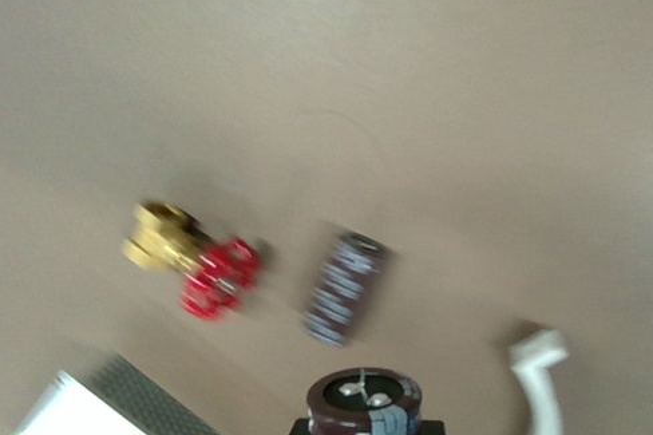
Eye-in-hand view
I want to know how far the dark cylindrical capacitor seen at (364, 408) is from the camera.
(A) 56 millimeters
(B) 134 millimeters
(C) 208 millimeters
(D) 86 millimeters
B
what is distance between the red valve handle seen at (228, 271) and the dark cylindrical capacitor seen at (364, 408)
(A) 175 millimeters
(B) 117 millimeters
A
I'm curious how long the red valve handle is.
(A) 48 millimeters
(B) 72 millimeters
A
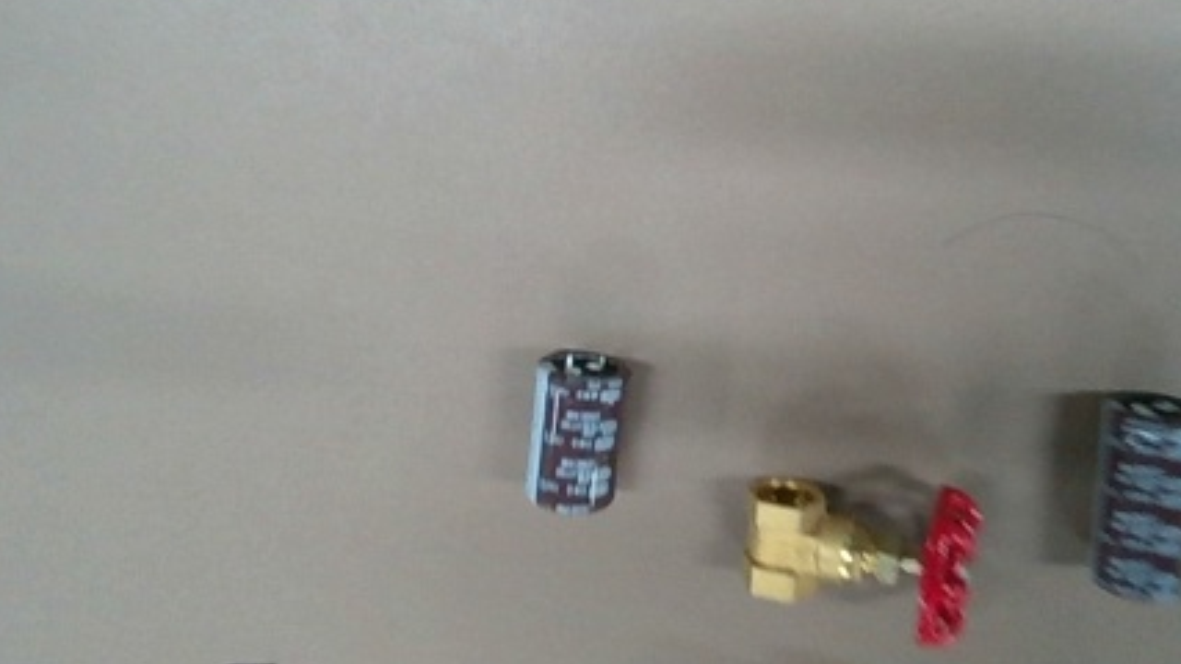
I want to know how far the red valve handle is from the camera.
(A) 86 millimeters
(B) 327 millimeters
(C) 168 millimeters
B
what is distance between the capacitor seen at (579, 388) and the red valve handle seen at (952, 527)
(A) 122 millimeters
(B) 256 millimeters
A
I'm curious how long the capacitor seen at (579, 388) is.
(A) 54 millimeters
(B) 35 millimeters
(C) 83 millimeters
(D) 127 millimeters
A
